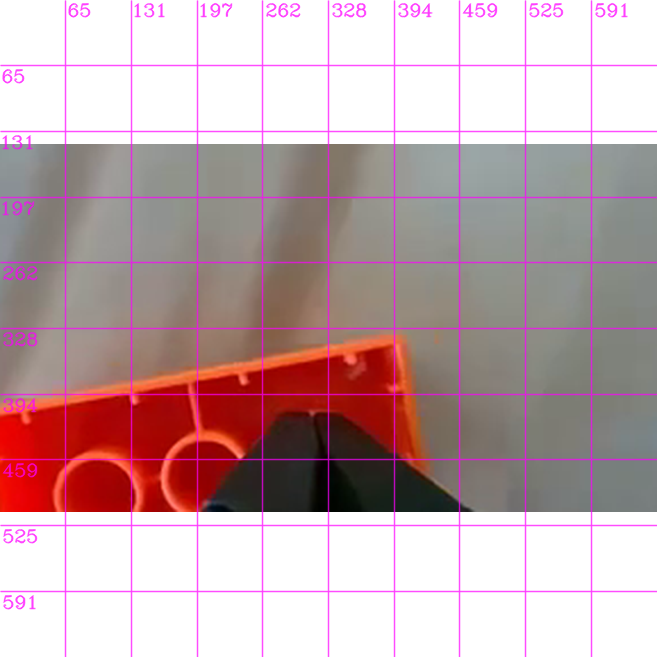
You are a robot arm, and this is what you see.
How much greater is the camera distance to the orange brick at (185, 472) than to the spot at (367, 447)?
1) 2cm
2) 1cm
1)
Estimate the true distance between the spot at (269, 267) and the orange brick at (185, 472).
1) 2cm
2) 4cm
2)
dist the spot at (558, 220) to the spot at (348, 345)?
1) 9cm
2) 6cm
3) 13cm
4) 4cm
4)
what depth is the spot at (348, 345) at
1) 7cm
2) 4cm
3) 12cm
3)
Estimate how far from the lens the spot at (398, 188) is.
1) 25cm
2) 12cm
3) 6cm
2)
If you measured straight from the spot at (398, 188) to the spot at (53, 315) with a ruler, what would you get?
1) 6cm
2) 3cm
1)
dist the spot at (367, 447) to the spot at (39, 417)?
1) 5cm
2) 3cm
1)
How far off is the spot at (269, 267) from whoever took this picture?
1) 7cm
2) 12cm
2)
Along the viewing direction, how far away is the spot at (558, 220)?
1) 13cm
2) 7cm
1)
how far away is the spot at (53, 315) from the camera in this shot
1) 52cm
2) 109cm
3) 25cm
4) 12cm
4)
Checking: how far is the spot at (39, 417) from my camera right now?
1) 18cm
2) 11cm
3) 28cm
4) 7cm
2)
